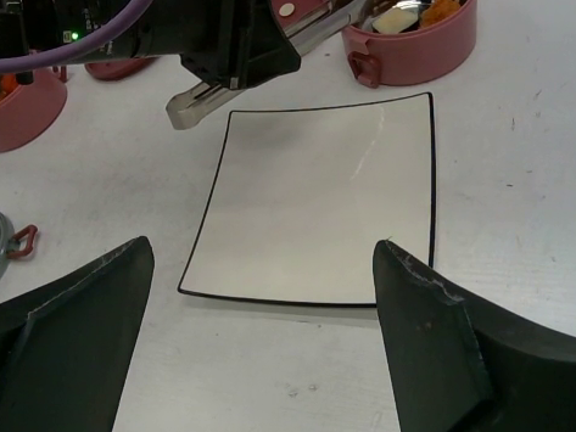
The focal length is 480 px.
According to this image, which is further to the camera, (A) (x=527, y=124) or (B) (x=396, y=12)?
(B) (x=396, y=12)

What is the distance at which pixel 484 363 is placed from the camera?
72 mm

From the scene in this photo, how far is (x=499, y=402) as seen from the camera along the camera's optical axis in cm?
6.7

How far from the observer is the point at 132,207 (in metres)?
0.523

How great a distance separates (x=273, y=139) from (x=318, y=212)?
106 millimetres

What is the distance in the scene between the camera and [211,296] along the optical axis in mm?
415

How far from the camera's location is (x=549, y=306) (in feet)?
1.152

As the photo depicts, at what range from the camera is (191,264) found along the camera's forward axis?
1.432ft

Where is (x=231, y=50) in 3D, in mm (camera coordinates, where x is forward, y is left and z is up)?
(344, 41, 122)

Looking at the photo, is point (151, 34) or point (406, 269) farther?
point (151, 34)

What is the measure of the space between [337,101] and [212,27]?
220mm

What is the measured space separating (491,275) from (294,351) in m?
0.167

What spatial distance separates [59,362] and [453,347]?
7.2 centimetres

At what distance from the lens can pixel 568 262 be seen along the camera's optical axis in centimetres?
36.4

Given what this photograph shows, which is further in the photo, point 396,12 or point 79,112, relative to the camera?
point 79,112

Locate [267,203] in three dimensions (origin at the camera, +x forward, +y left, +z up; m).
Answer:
(0.458, 0.020, 0.012)

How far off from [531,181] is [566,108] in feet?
0.291

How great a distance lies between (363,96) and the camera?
0.512 metres

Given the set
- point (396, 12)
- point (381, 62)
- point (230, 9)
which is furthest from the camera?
point (396, 12)

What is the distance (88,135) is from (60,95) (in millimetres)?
101

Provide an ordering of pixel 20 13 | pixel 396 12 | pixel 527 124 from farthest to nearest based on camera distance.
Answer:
1. pixel 396 12
2. pixel 527 124
3. pixel 20 13

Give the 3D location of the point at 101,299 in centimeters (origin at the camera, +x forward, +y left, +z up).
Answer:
(10.8, 4.2, -1.9)

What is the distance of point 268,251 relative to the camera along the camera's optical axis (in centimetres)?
42.9
